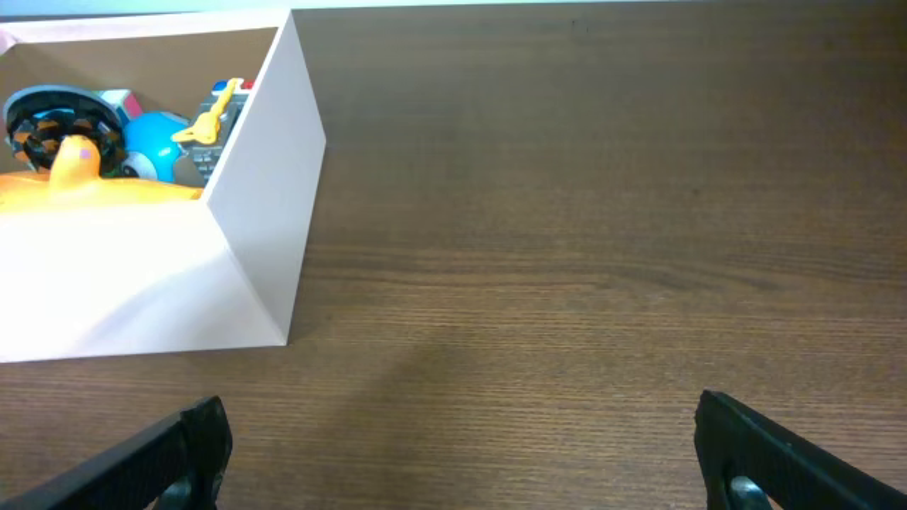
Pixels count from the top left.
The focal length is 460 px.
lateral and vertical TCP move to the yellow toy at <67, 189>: left: 20 cm and up: 0 cm
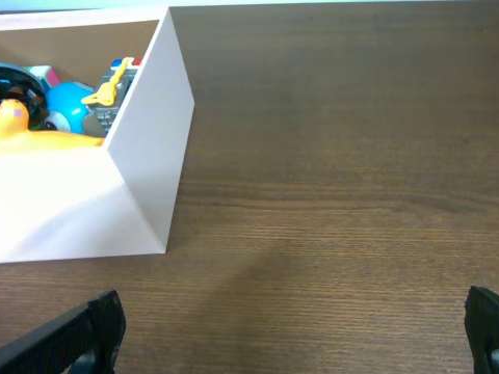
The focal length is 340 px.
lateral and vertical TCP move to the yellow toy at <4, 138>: left: 20 cm and up: 0 cm
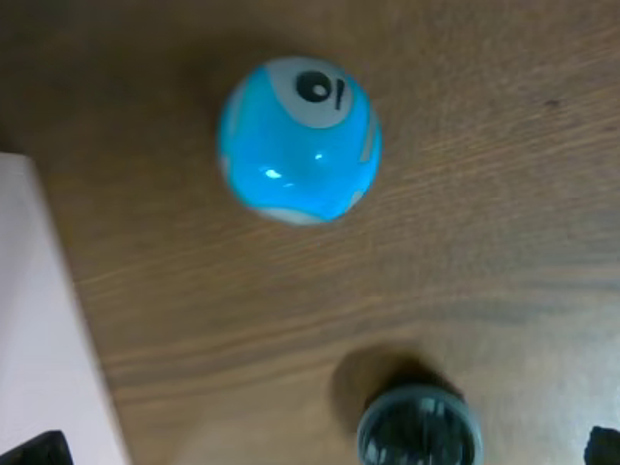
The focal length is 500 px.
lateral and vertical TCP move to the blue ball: left: 1 cm and up: 5 cm
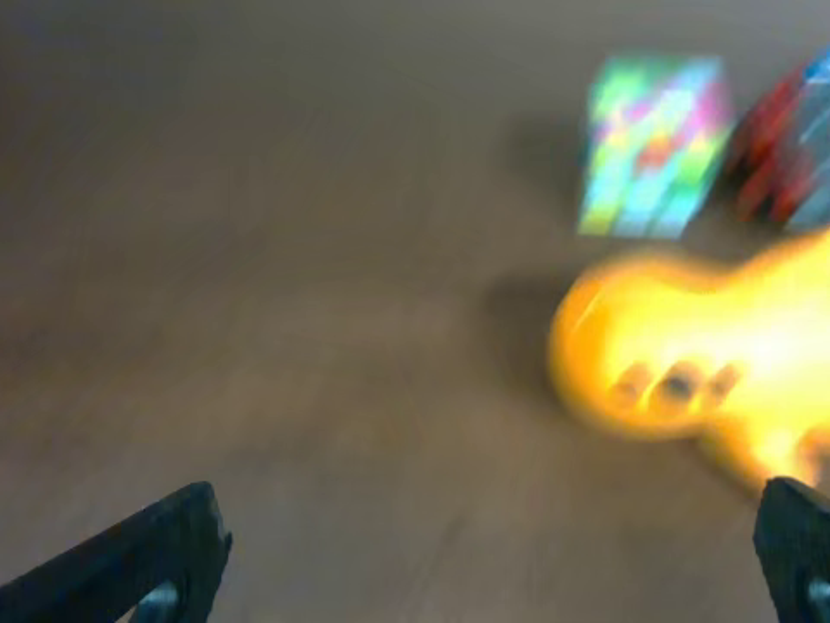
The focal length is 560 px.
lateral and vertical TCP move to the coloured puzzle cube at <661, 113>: right: 8 cm and up: 4 cm
